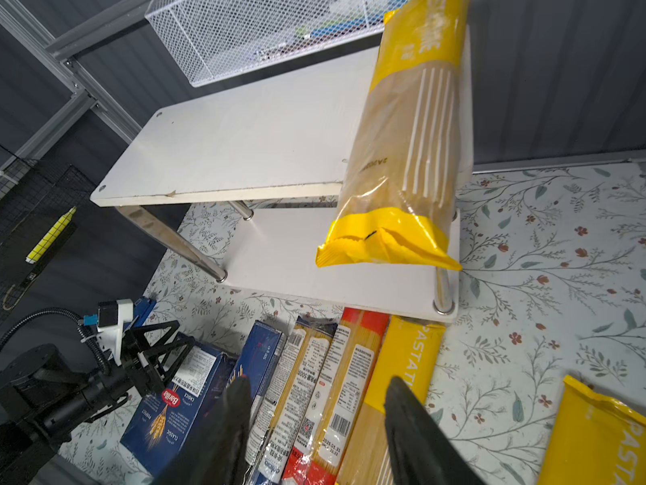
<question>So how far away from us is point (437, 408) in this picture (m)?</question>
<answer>0.415m</answer>
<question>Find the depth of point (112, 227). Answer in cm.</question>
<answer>75.6cm</answer>
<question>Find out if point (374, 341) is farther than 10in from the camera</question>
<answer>yep</answer>
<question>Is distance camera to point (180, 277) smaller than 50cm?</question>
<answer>nope</answer>
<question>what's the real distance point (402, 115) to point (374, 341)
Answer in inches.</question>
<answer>15.0in</answer>
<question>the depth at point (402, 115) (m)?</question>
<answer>0.170m</answer>
